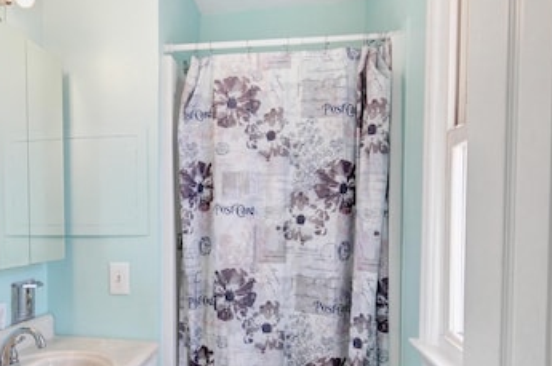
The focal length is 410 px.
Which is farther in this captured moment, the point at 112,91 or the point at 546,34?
the point at 112,91

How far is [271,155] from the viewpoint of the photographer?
71.0 inches

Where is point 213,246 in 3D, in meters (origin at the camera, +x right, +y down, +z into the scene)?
(-0.28, 0.28, 1.76)

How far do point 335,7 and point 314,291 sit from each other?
5.68 ft

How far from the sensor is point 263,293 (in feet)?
5.74

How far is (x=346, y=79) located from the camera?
6.03 ft

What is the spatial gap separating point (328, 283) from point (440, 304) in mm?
478

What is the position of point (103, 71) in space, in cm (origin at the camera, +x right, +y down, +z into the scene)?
(-74, -48, 171)

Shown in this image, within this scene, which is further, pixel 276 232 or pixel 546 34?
pixel 276 232

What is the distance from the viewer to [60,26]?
173 cm

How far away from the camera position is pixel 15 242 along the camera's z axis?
4.36ft

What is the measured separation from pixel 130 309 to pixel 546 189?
150cm

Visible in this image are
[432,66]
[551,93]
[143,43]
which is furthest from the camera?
[143,43]

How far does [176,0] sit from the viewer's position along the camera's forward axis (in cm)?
209

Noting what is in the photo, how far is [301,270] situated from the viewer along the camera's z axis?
5.85 feet

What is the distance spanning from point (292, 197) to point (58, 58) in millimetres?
1152

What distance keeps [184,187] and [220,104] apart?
38 centimetres

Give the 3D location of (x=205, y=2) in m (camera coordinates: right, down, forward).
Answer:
(-0.44, -1.05, 2.52)

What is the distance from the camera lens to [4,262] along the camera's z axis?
4.17 ft

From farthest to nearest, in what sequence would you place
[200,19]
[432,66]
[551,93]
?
1. [200,19]
2. [432,66]
3. [551,93]

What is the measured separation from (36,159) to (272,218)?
99cm

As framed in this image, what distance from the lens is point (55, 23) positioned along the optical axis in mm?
1726

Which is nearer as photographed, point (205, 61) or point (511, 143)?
point (511, 143)
